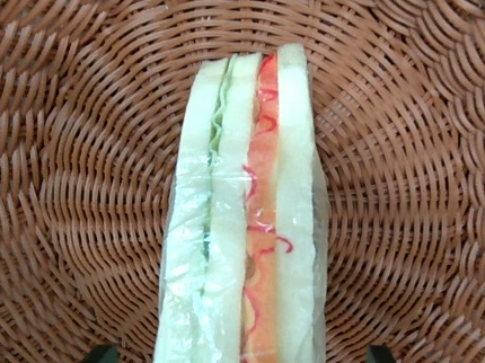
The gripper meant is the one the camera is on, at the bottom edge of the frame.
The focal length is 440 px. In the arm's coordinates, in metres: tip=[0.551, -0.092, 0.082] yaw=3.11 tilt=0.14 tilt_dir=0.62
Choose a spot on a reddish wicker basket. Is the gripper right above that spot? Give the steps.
Reddish wicker basket: at (51, 162)
Spot straight below the gripper: (245, 353)
Offset right in the image: about -0.114 m
Offset up in the image: about 0.060 m
Image right, in the arm's axes = (cos(yaw), sin(yaw)) = (cos(3.11), sin(3.11)) = (-1.000, 0.032)
Image up, in the arm's axes = (-sin(yaw), cos(yaw)) = (-0.032, -1.000)
Move = offset right * image right + offset up * image up = -0.114 * (-1.000, 0.032) + 0.060 * (-0.032, -1.000) = (0.112, -0.064) m
Goal = tip + move = (0.551, -0.092) + (0.112, -0.064) = (0.663, -0.156) m
Length of the move = sqrt(0.112^2 + (-0.064)^2) = 0.129 m
Lined up (within 0.02 m)? 0.129 >= 0.02, so no
